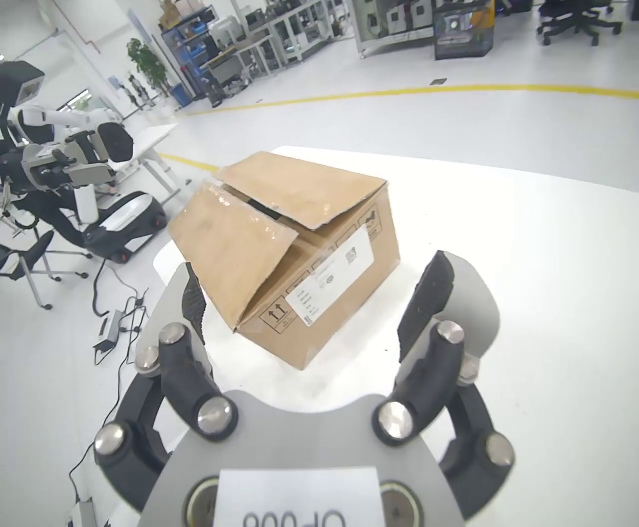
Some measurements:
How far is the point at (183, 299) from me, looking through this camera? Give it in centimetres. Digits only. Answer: 9
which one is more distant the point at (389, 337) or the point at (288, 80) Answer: point at (288, 80)
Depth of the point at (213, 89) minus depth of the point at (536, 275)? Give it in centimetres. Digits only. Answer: 422
